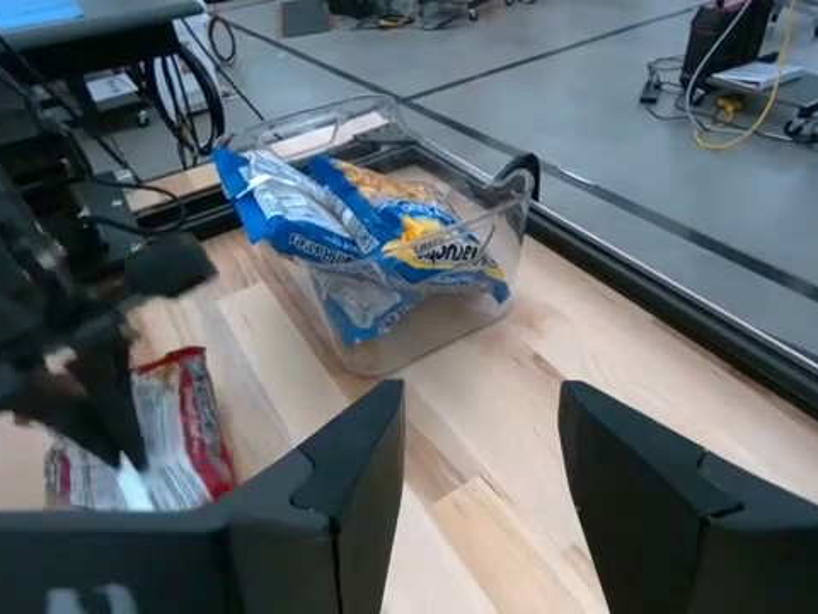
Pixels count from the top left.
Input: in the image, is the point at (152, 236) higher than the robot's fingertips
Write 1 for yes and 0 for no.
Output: 1.
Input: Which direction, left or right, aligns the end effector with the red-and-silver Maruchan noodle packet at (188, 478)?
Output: Left.
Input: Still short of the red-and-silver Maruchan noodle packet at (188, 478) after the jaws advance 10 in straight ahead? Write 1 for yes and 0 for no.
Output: 0
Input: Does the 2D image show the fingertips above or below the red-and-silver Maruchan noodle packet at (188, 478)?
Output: Above.
